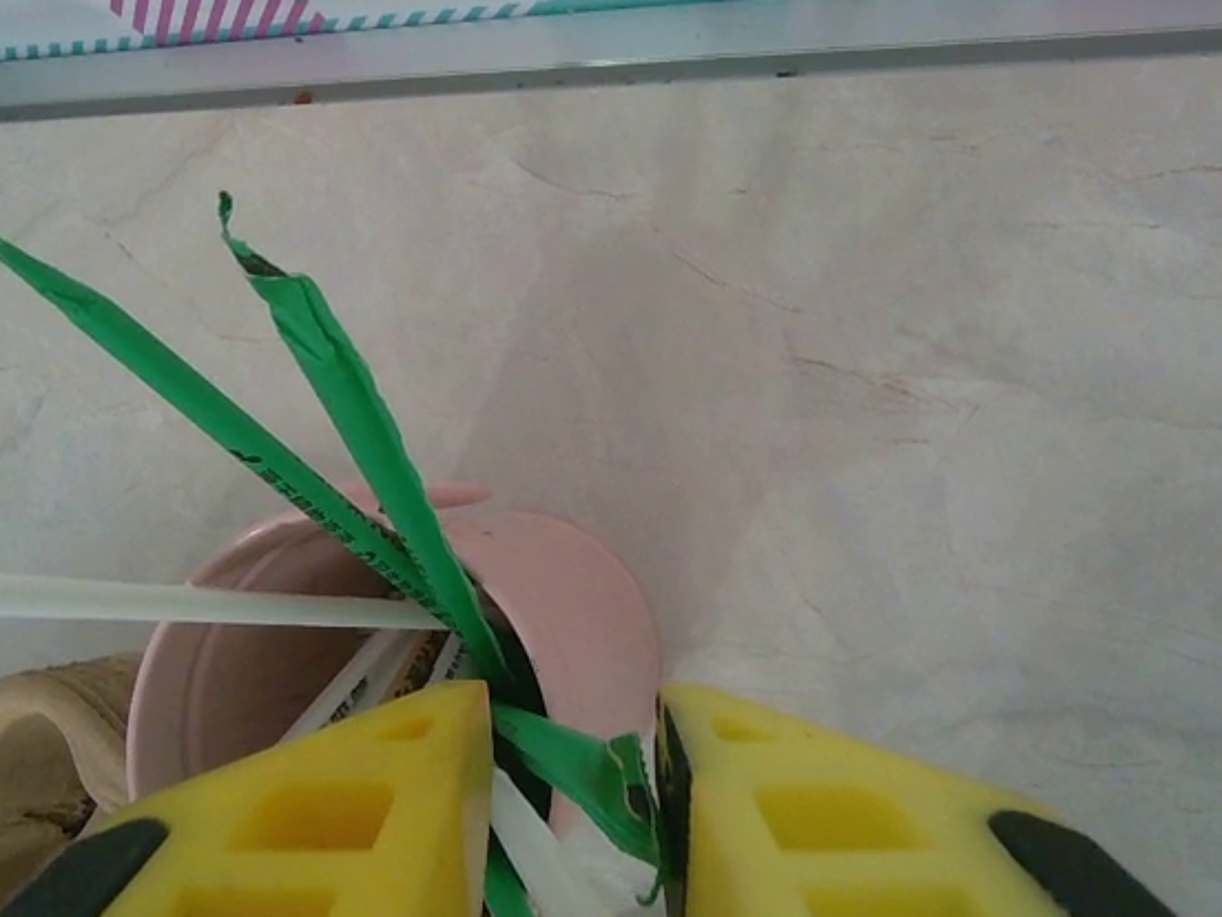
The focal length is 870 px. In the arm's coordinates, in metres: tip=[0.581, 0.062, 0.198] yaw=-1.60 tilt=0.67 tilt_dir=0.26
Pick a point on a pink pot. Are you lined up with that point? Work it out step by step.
Pink pot: pixel (222, 689)
Going straight down, the gripper lands at: (703, 619)
Error right in the image ≈ -0.104 m
Error up in the image ≈ -0.011 m
Image right, in the arm's axes = (cos(yaw), sin(yaw)) = (cos(-1.60), sin(-1.60)) = (-0.029, -1.000)
Image up, in the arm's axes = (-sin(yaw), cos(yaw)) = (1.000, -0.029)
Move = error right × image right + error up × image up = -0.104 × (-0.029, -1.000) + (-0.011) × (1.000, -0.029) = (-0.008, 0.104) m
New position = tip + move = (0.581, 0.062) + (-0.008, 0.104) = (0.573, 0.166) m
Length of the move = √((-0.008)² + 0.104²) = 0.104 m
Lined up (within 0.02 m)? 0.104 ≥ 0.02, so no
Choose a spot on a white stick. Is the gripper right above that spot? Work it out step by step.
White stick: pixel (193, 605)
Going straight down, the gripper lands at: (703, 619)
Error right in the image ≈ -0.097 m
Error up in the image ≈ 0.009 m
Image right, in the arm's axes = (cos(yaw), sin(yaw)) = (cos(-1.60), sin(-1.60)) = (-0.029, -1.000)
Image up, in the arm's axes = (-sin(yaw), cos(yaw)) = (1.000, -0.029)
Move = error right × image right + error up × image up = -0.097 × (-0.029, -1.000) + 0.009 × (1.000, -0.029) = (0.012, 0.097) m
New position = tip + move = (0.581, 0.062) + (0.012, 0.097) = (0.593, 0.159) m
Length of the move = √(0.012² + 0.097²) = 0.098 m
Lined up (within 0.02 m)? 0.098 ≥ 0.02, so no
